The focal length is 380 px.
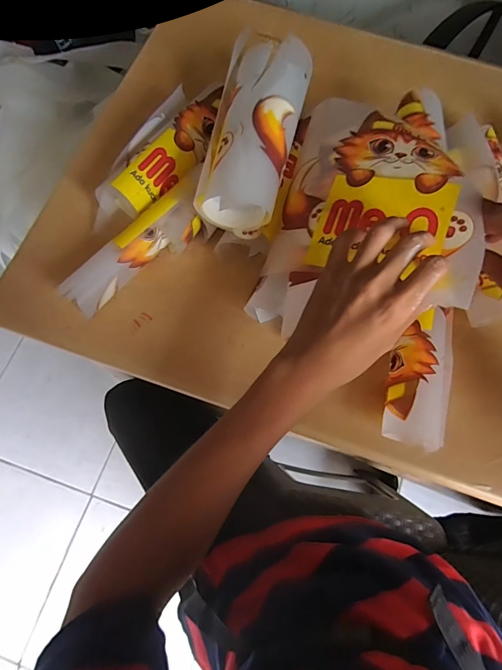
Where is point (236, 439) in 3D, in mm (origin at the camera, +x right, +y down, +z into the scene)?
(-11, 80, 290)

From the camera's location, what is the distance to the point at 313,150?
38.8cm

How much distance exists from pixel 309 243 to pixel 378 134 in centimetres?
12.5

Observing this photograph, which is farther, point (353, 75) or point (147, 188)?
point (353, 75)

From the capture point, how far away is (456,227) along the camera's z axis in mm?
304

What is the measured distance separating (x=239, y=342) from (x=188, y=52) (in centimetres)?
40.8

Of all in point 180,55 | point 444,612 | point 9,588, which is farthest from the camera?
point 9,588

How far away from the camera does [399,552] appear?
1.445 feet

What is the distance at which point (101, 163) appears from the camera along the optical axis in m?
0.46

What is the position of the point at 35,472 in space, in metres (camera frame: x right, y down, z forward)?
(-0.590, 0.376, 1.030)

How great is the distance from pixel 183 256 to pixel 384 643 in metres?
0.41

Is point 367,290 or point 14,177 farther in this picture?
point 14,177

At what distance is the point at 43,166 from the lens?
2.559 ft

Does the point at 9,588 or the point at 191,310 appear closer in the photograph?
the point at 191,310

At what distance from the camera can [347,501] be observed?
23.15 inches

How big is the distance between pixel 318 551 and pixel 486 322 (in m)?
0.31

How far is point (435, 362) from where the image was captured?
0.35m

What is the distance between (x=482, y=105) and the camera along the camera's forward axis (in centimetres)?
51.5

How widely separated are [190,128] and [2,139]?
1.723ft

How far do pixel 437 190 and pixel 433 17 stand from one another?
3.207 ft

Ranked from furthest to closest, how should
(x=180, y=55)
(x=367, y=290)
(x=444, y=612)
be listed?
(x=180, y=55) → (x=444, y=612) → (x=367, y=290)

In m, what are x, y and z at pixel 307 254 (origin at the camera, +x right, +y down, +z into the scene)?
(0.051, -0.073, 0.344)

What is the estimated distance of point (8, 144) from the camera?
726 mm
